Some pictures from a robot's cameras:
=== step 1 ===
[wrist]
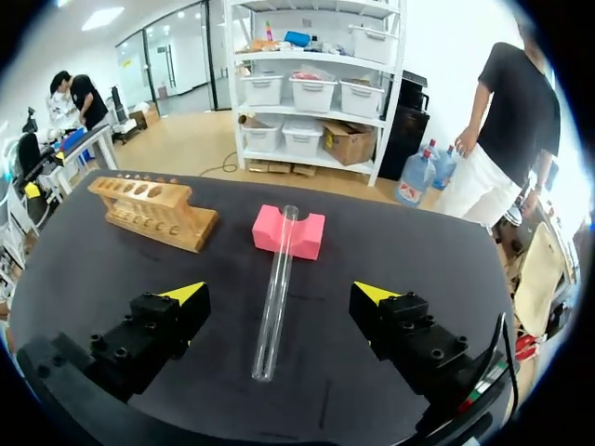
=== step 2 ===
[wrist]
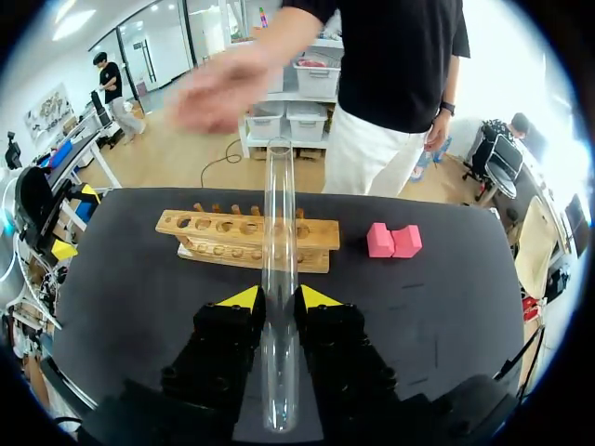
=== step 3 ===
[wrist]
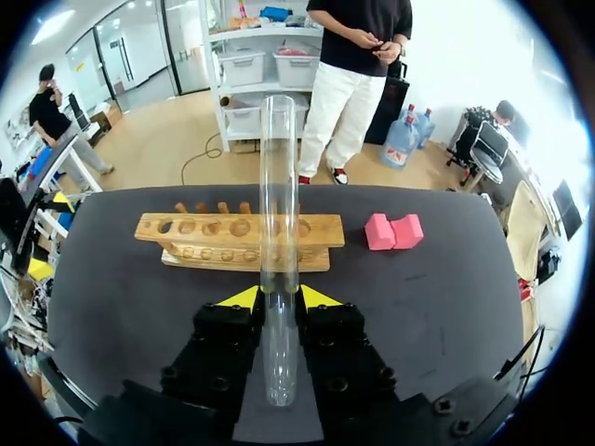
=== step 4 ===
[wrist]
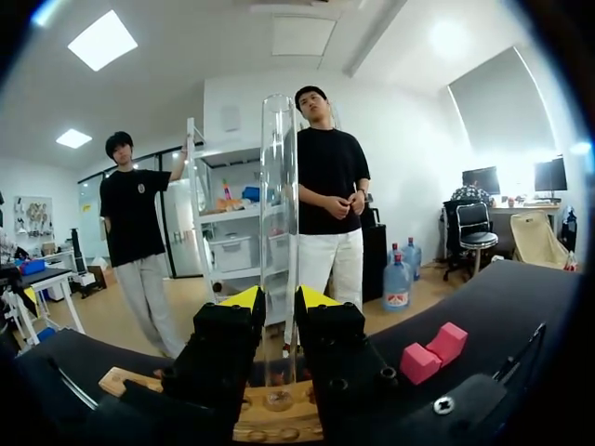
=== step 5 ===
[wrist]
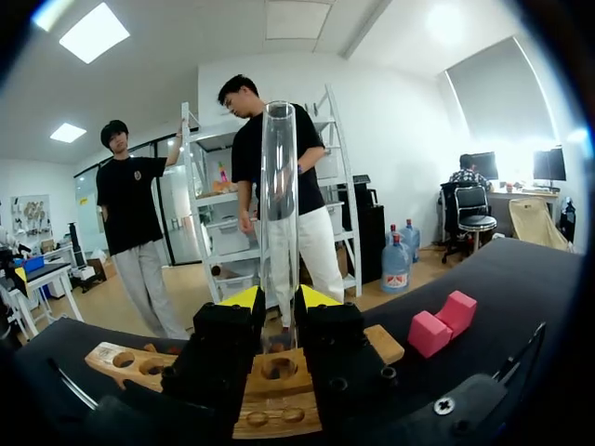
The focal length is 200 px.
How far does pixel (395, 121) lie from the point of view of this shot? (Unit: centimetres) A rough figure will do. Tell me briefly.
It's 180 centimetres away.
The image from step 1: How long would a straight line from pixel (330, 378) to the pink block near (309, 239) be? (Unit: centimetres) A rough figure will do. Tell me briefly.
I get 15 centimetres.
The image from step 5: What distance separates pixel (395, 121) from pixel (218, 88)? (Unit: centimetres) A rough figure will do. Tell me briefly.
My estimate is 197 centimetres.
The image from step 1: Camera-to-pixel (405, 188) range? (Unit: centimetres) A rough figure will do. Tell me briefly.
Approximately 133 centimetres.
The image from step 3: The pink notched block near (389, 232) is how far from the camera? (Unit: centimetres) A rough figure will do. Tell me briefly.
It's about 25 centimetres away.
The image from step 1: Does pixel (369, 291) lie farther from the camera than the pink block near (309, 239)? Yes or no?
no
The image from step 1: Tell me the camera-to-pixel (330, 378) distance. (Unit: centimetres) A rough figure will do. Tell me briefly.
Around 14 centimetres.
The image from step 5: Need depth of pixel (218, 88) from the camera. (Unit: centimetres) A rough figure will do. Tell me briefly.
Around 164 centimetres.
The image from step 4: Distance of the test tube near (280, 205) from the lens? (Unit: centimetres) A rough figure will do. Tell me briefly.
About 11 centimetres.
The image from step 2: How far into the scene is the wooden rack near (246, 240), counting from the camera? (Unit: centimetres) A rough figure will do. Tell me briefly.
Approximately 22 centimetres.
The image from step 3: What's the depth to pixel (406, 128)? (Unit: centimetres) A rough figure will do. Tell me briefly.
Close to 120 centimetres.
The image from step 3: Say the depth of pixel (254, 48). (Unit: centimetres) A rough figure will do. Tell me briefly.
Around 107 centimetres.
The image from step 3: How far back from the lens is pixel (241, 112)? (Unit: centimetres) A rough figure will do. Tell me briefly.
About 129 centimetres.
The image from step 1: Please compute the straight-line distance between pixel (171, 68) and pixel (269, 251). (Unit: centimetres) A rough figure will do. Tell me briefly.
It's about 492 centimetres.
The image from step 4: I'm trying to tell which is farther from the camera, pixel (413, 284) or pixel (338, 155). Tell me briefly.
Pixel (413, 284) is further.
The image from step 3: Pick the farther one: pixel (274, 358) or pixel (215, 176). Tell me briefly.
Pixel (215, 176) lies farther out.
